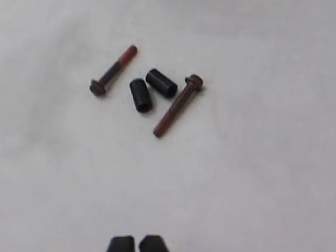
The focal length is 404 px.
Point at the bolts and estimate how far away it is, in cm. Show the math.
Pixel: (113, 71)
Edges: (93, 93), (137, 48)
Apparent size = √((137 - 93)² + (93 - 48)²) = 63 px
Actual size ≈ 7.6 cm
Distance = focal length × actual size / apparent size = 404 × 7.6 / 63 = 48.7 cm
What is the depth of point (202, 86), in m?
0.428
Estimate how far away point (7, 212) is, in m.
0.428
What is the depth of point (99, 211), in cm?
39.6
